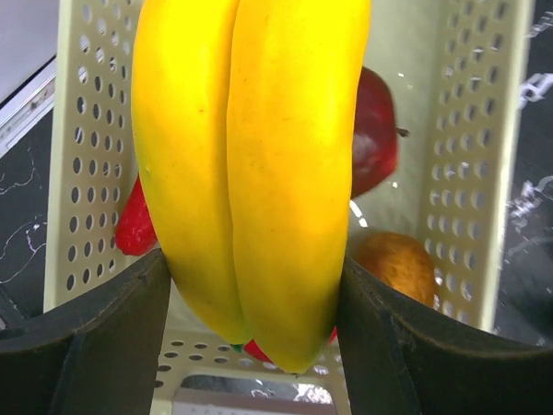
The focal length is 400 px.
Input: Relative to the camera, is point (166, 109) nearer than the dark red round fruit seen at (374, 128)? Format: JSON
Output: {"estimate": true}
Input: Less than 0.1 m between the lens and the pale green perforated basket seen at (471, 156)? Format: JSON
Output: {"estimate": false}
Input: what is distance of point (37, 78) to the camera
(in metres) Format: JSON
Output: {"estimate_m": 0.264}
Input: How far from the camera would you say the yellow banana seen at (250, 156) is in metres? Format: JSON
Output: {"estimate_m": 0.106}
Input: What is the true 3D distance from point (236, 61) to the pale green perforated basket seen at (471, 156) in metres? Format: JSON
Output: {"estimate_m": 0.149}
Input: Which sits closer to the camera, point (167, 288) or point (47, 138), in this frame? Format: JSON
Output: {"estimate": "point (167, 288)"}
Input: Does point (217, 331) appear deeper in the image than point (18, 251)? Format: JSON
Output: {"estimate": false}
Input: How far does point (236, 61) lie from the point of view of this shot in metres? Format: JSON
Output: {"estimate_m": 0.104}
